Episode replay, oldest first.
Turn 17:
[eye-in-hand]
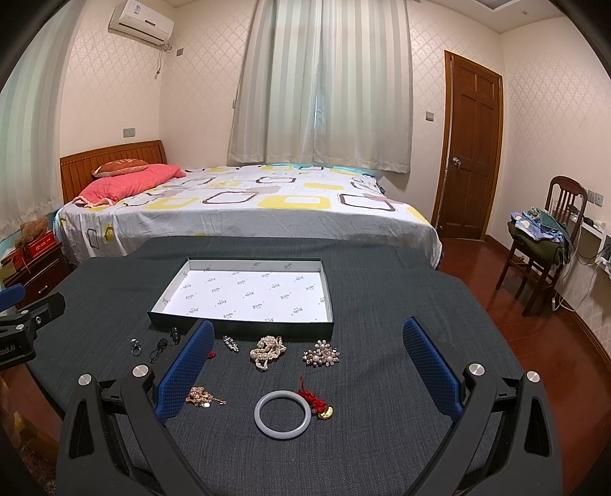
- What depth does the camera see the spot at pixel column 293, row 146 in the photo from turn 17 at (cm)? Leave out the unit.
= 192.1
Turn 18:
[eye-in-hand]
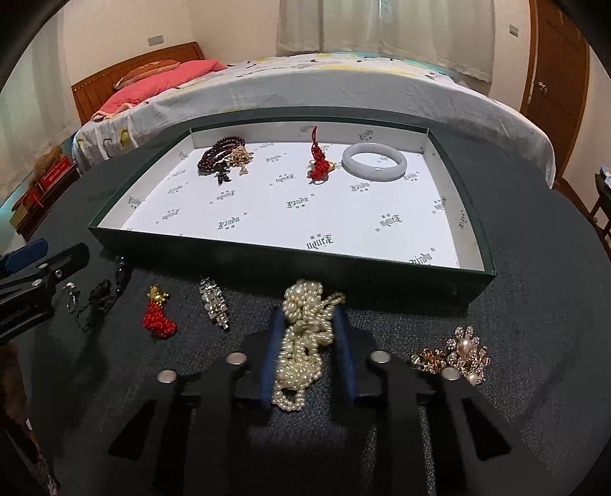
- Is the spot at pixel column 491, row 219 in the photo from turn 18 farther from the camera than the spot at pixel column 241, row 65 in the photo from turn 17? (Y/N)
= N
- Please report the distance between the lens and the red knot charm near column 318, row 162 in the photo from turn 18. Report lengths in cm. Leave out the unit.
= 21.3
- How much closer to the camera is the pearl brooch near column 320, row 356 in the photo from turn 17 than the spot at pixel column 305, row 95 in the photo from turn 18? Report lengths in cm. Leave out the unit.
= 11.6
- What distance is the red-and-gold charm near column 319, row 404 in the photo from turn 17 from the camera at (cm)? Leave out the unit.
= 24.7
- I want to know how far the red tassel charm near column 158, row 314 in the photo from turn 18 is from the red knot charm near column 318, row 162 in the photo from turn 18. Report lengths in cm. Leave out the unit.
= 18.7
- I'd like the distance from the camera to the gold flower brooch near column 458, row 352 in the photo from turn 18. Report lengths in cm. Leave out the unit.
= 9.1
